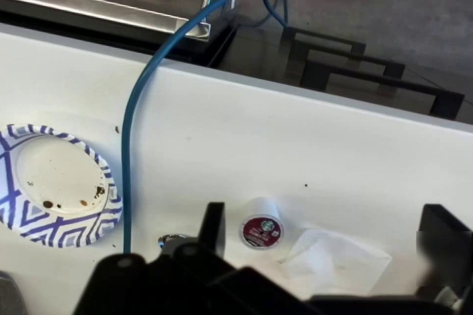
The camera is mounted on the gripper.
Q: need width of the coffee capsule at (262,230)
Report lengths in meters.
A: approx. 0.05 meters
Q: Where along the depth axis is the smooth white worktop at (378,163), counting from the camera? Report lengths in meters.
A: approx. 0.40 meters
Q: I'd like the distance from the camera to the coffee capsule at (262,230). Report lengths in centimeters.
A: approx. 39 centimeters
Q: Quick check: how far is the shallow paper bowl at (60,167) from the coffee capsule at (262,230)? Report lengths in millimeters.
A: approx. 238 millimeters
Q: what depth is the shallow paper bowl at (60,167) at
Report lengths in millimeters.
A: approx. 409 millimeters
